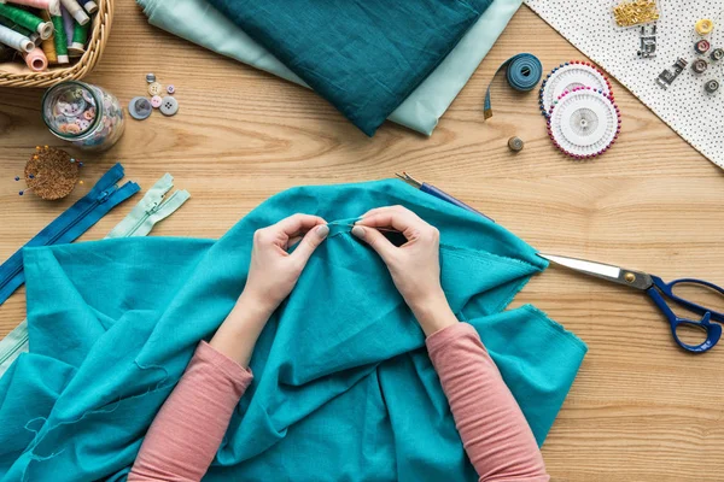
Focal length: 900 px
### Could you tell me whether the jar filled with buttons near [83, 115] would fit into a gap 5 inches wide?
[a] Yes
[b] No
a

### Could you tell me whether the rolled measuring tape near [517, 76] would fit into a gap 3 inches wide?
[a] No
[b] Yes
b

### Longest side of the jar filled with buttons near [83, 115] — how long?
[a] 3.8 inches
[b] 1.9 inches
a

### What would the thread spool near [48, 42] measure tip to tip?
[a] 2.3 inches
[b] 3.5 inches
[c] 1.5 inches
a

